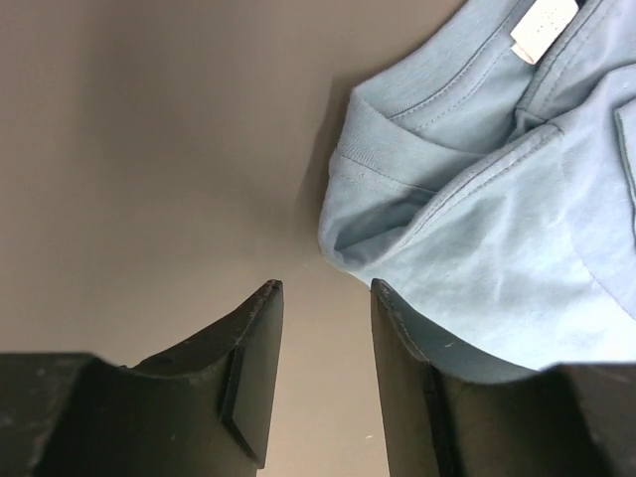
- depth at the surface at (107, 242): 0.14 m
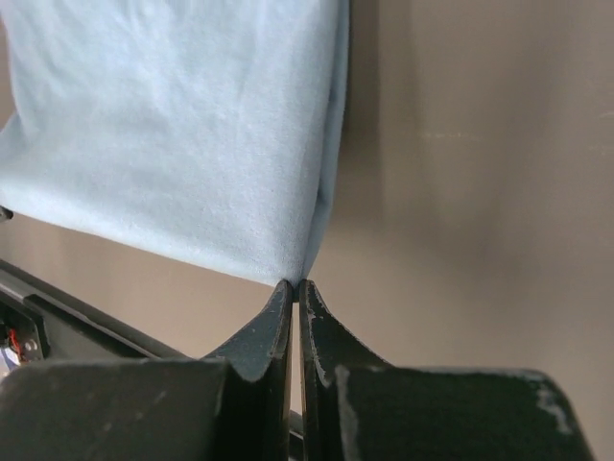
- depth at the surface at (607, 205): 0.13 m
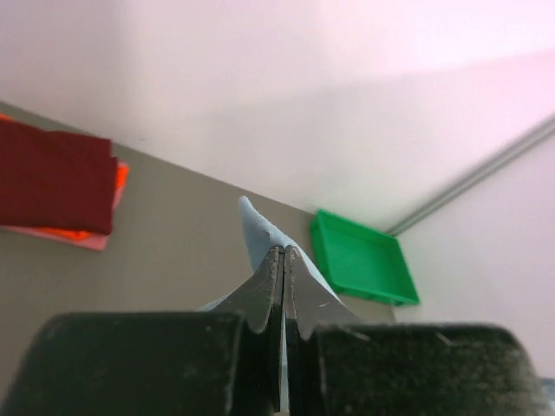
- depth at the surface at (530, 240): 0.86 m
